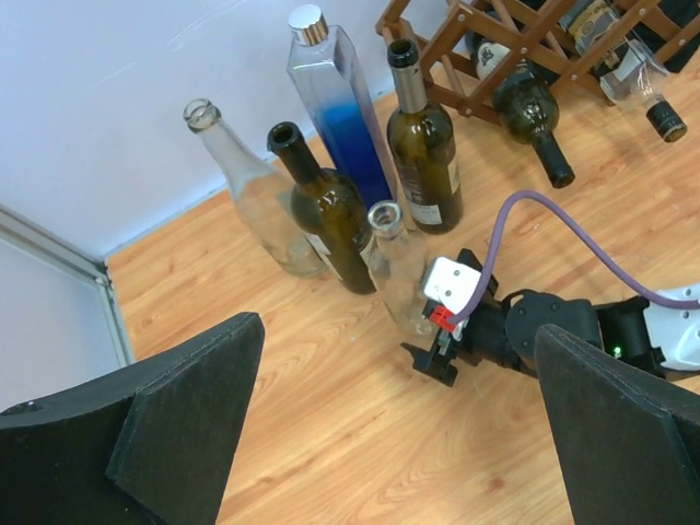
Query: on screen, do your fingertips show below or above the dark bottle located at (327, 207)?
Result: The fingertips appear below the dark bottle located at (327, 207) in the image.
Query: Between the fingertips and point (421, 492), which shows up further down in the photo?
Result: Point (421, 492) is further down in the photo.
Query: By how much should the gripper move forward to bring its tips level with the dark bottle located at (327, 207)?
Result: Approx. 0.271 metres.
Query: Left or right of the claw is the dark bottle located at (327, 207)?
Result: Looks like left.
